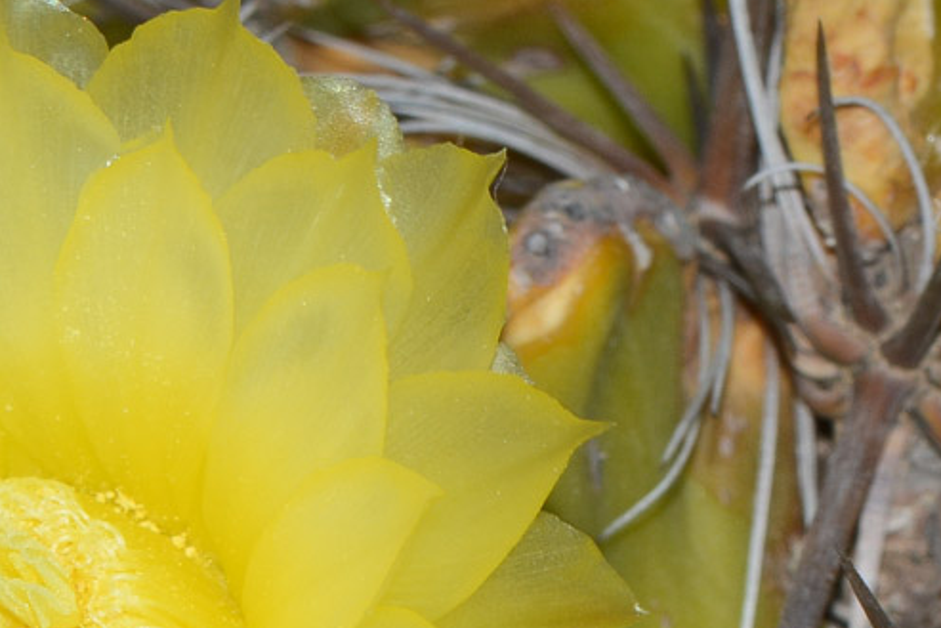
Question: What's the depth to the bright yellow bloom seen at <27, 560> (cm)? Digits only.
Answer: 15.4

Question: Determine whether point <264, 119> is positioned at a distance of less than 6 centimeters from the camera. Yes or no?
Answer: no

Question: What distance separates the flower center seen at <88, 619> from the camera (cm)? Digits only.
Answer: 15.5

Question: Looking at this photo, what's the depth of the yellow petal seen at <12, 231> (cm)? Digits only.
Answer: 15.4

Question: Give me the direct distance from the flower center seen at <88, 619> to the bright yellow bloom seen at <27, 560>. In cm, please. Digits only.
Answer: 0.4

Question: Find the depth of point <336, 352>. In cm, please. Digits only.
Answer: 14.5

